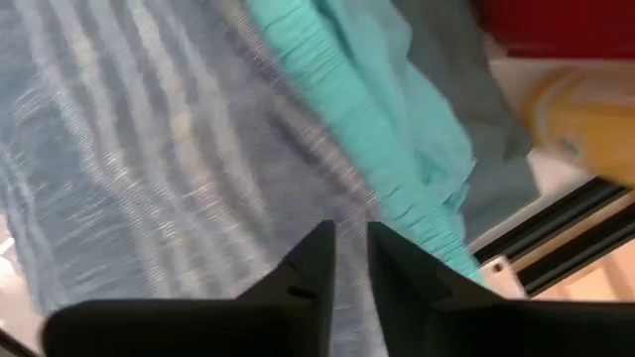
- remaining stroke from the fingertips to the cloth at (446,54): 15.5 centimeters
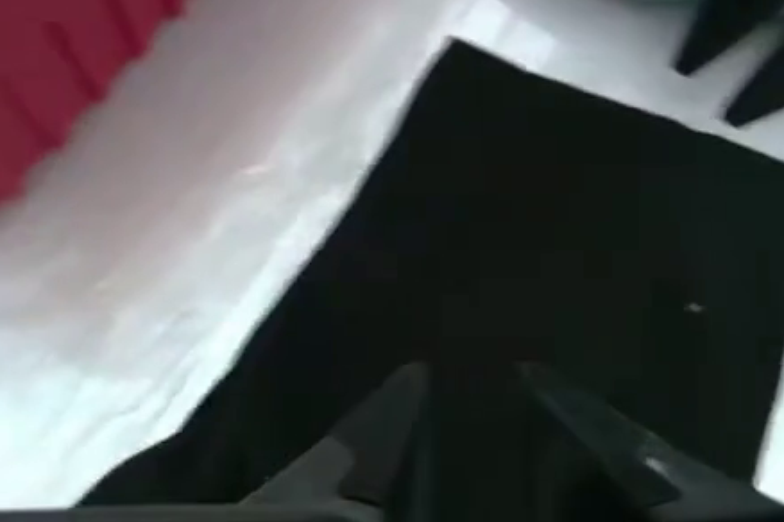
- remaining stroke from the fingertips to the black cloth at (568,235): 18.7 centimeters
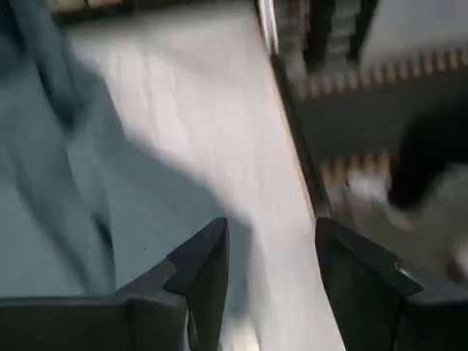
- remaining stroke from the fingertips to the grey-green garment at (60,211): 19.3 centimeters
